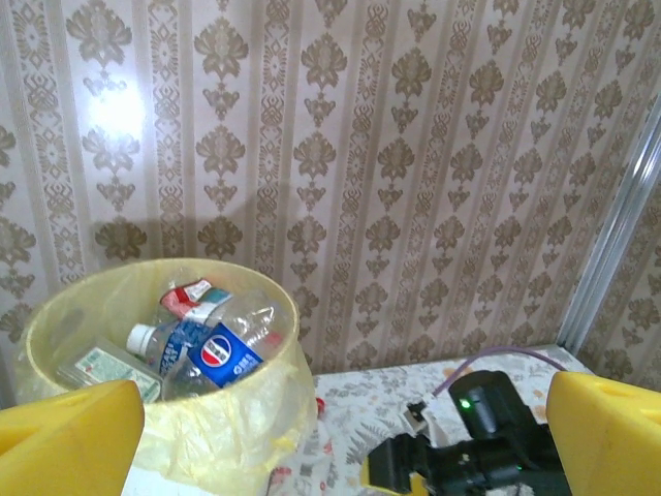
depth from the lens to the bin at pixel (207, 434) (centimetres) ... 31.4
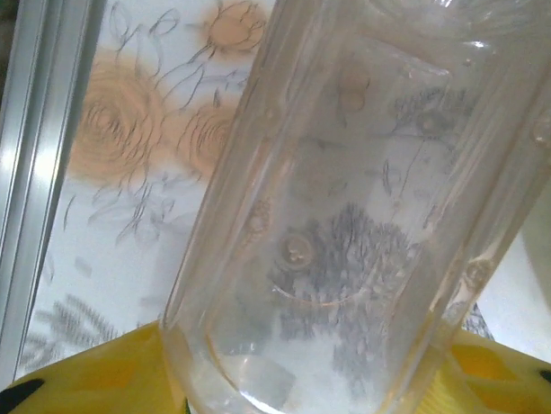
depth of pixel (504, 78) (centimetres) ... 11.9
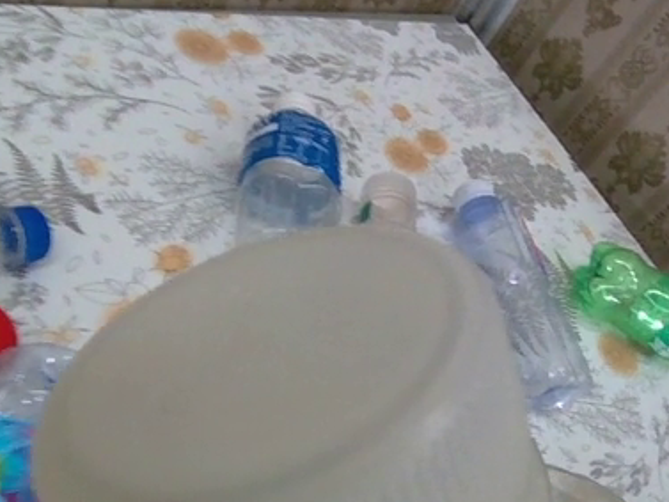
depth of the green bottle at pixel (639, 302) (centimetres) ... 51.9
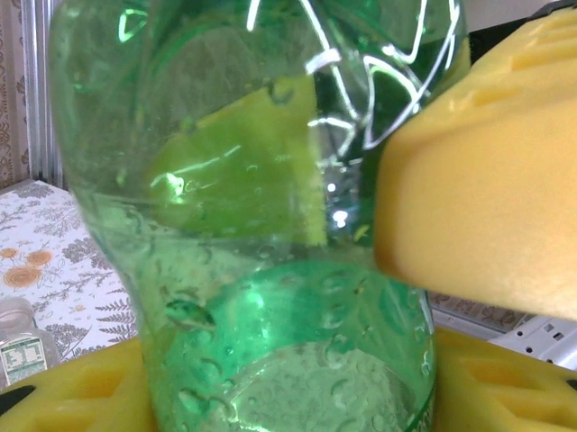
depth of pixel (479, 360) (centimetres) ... 7.0
